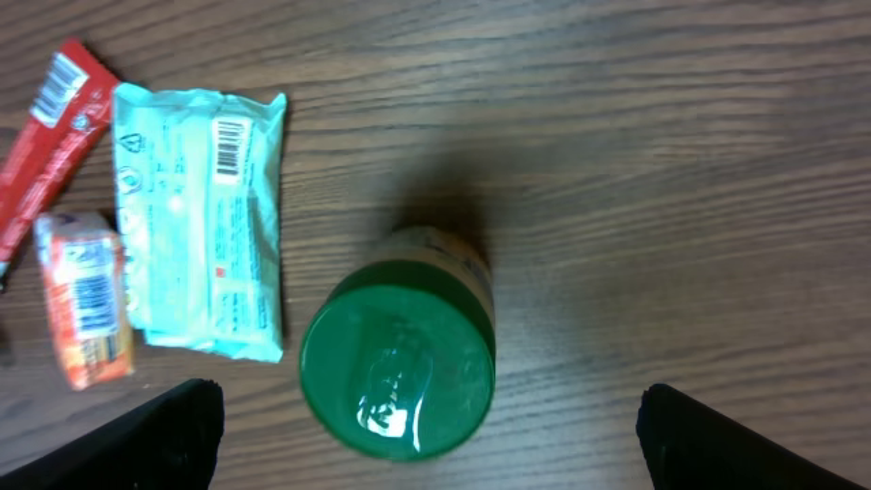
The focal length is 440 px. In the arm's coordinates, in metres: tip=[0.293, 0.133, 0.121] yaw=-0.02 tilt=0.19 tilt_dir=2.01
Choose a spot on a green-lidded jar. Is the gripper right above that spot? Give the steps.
Green-lidded jar: at (398, 355)
Where the gripper would land: (443, 320)
Offset right in the image ≈ -0.015 m
Offset up in the image ≈ -0.013 m
Image right, in the arm's axes = (cos(yaw), sin(yaw)) = (cos(-0.02), sin(-0.02)) = (1.000, -0.020)
Image up, in the arm's axes = (-sin(yaw), cos(yaw)) = (0.020, 1.000)
Move = offset right × image right + offset up × image up = -0.015 × (1.000, -0.020) + (-0.013) × (0.020, 1.000) = (-0.015, -0.013) m
Goal = tip + move = (0.293, 0.133) + (-0.015, -0.013) = (0.278, 0.120) m
Length of the move = √((-0.015)² + (-0.013)²) = 0.01985 m
Lined up (within 0.02 m)? 0.01985 < 0.02, so yes
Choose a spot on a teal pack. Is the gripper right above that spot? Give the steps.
Teal pack: at (198, 136)
Where the gripper would land: (443, 320)
Offset right in the image ≈ -0.116 m
Offset up in the image ≈ 0.053 m
Image right, in the arm's axes = (cos(yaw), sin(yaw)) = (cos(-0.02), sin(-0.02)) = (1.000, -0.020)
Image up, in the arm's axes = (-sin(yaw), cos(yaw)) = (0.020, 1.000)
Move = offset right × image right + offset up × image up = -0.116 × (1.000, -0.020) + 0.053 × (0.020, 1.000) = (-0.115, 0.055) m
Goal = tip + move = (0.293, 0.133) + (-0.115, 0.055) = (0.178, 0.188) m
Length of the move = √((-0.115)² + 0.055²) = 0.127 m
Lined up (within 0.02 m)? 0.127 ≥ 0.02, so no
